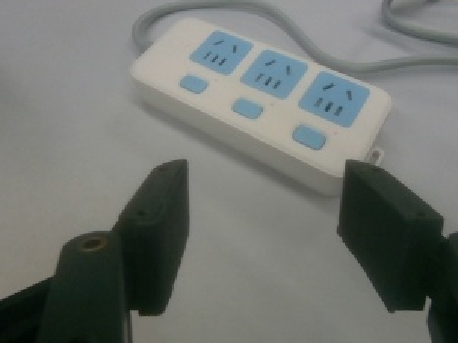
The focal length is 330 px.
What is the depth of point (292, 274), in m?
0.182
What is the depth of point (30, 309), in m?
0.063
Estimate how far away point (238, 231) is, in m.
0.196
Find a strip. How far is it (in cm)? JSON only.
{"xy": [260, 103], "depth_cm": 20.5}
